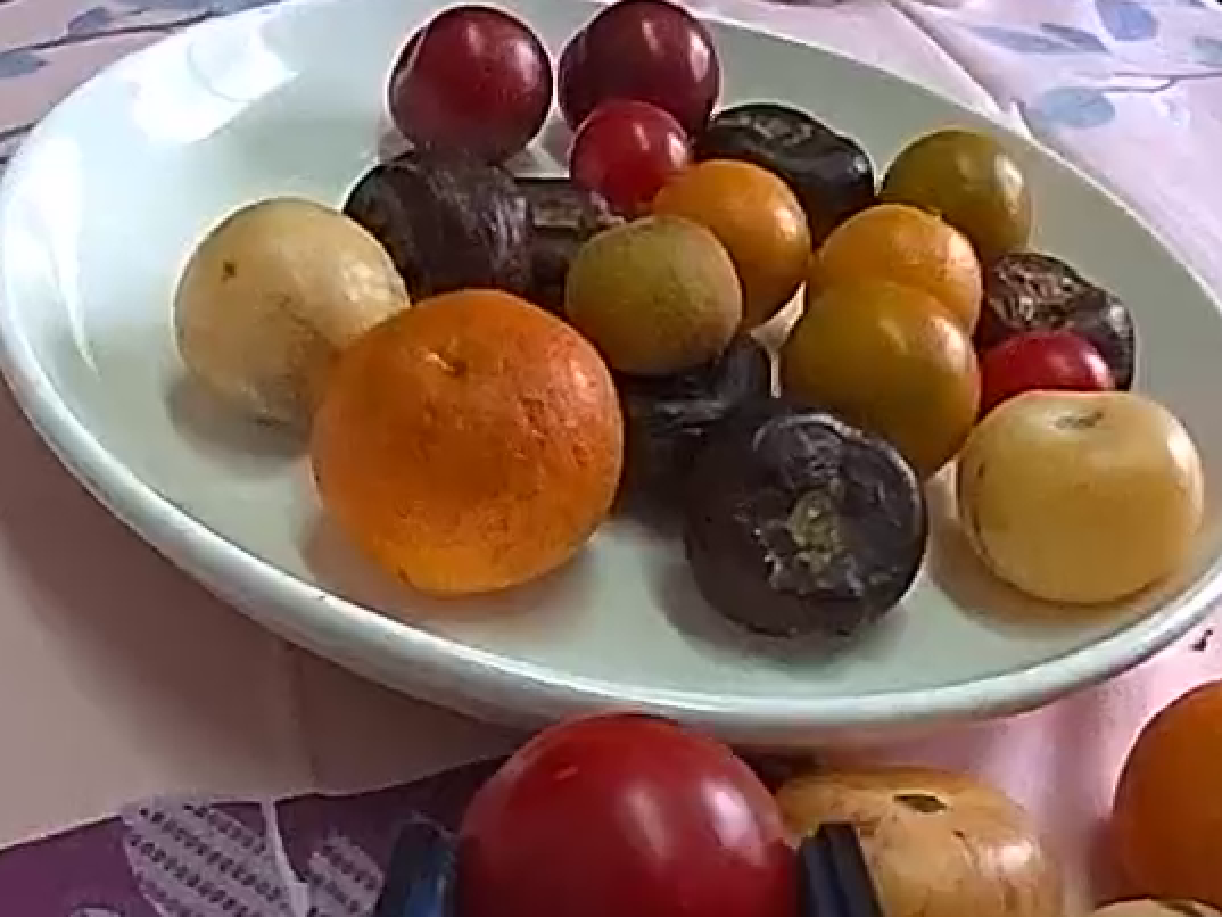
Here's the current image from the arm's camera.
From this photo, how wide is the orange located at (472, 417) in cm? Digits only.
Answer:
4.5
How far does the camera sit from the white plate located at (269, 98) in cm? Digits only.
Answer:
31.3
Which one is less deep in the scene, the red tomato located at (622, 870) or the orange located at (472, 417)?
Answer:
red tomato
